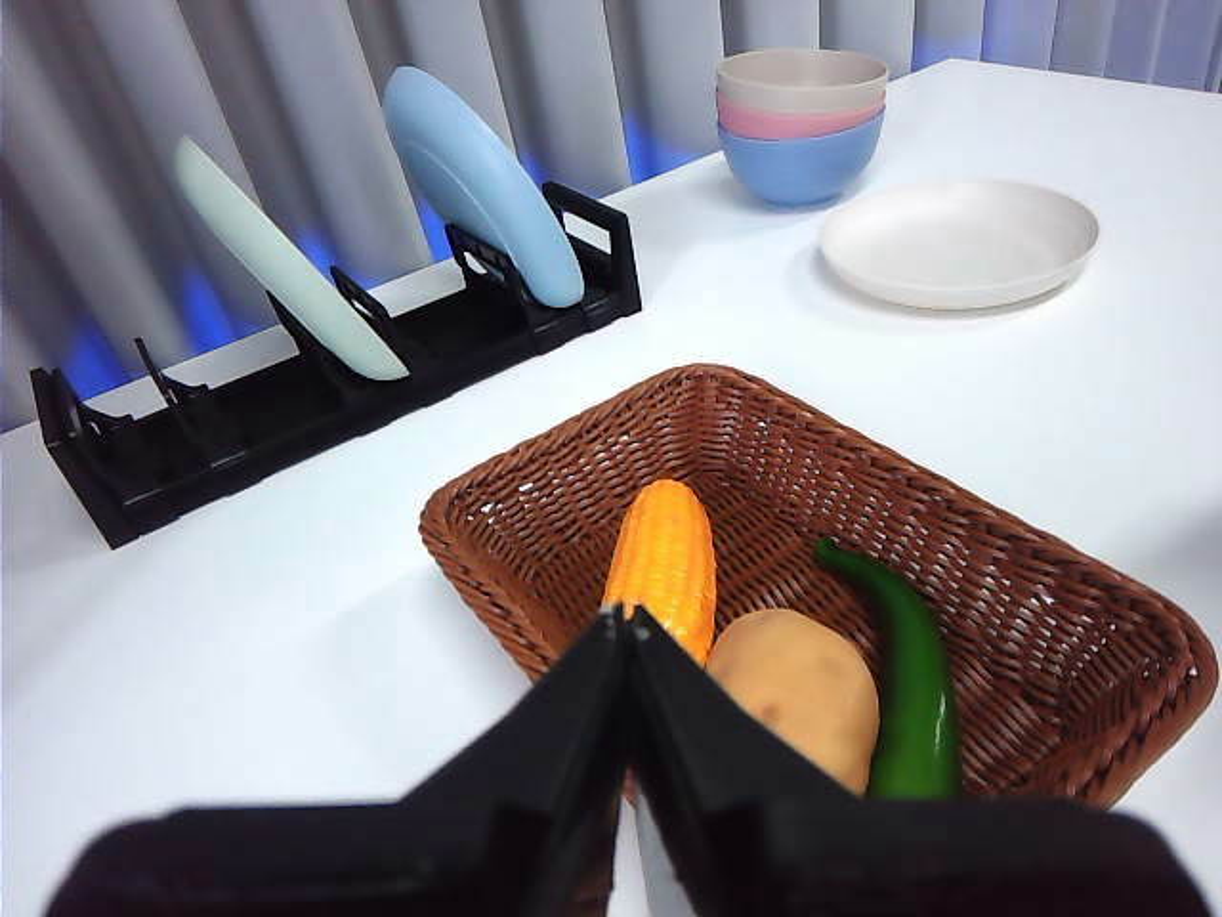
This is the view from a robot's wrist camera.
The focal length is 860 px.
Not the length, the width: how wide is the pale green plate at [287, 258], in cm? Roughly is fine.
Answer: 3
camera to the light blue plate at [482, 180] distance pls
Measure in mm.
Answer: 556
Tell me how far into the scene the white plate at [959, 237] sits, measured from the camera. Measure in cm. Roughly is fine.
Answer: 70
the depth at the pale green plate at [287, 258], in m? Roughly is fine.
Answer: 0.50
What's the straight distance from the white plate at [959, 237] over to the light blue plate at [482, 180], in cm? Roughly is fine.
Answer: 39
